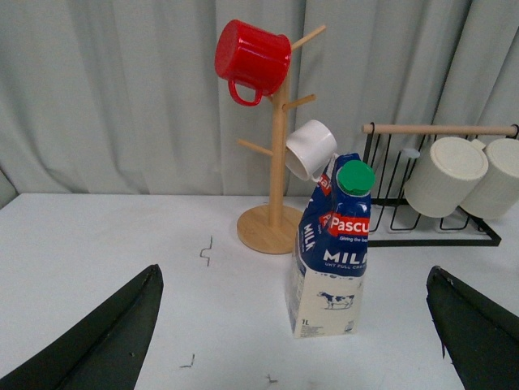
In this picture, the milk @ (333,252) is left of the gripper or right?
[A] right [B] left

[A] right

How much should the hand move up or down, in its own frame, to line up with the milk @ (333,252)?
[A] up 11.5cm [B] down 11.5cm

[B] down 11.5cm

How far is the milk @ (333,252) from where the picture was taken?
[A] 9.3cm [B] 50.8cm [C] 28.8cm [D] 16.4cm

[C] 28.8cm

